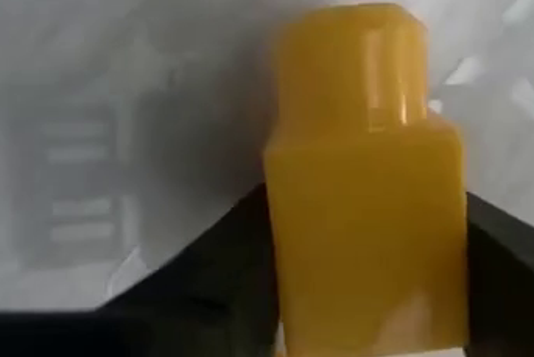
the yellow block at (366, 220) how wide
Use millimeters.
32 millimeters
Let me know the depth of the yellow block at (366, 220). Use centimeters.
8.1 centimeters
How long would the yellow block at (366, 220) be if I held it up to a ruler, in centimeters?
5.8 centimeters
